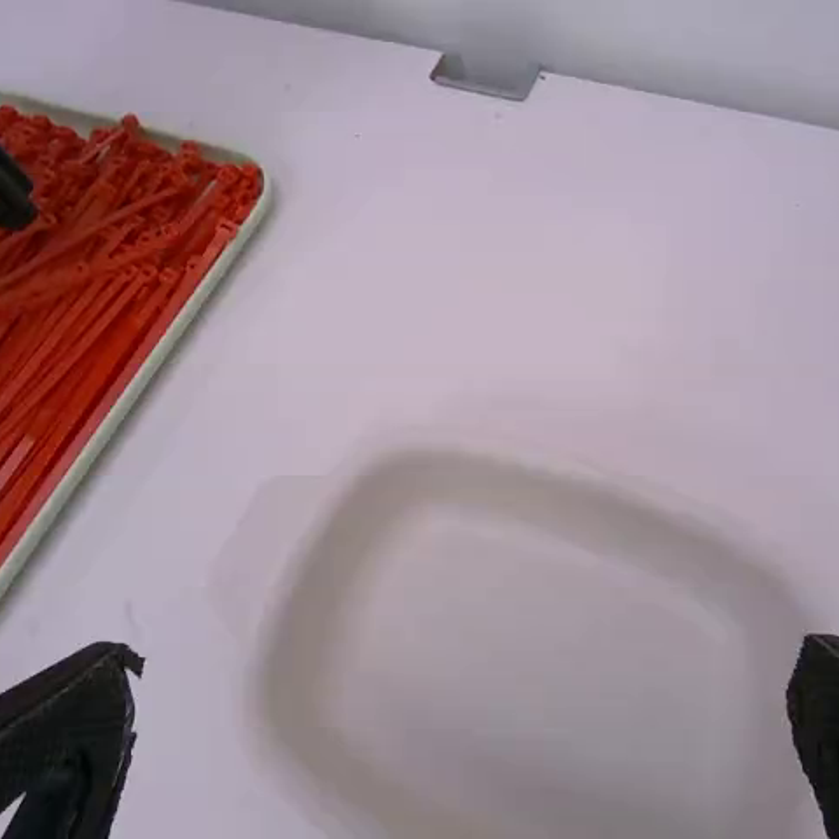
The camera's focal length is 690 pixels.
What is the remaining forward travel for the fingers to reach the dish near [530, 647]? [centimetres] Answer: Around 13.3 cm forward.
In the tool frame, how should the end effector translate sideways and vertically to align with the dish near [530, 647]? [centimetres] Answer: Shift 2.5 cm right and 12.1 cm down.
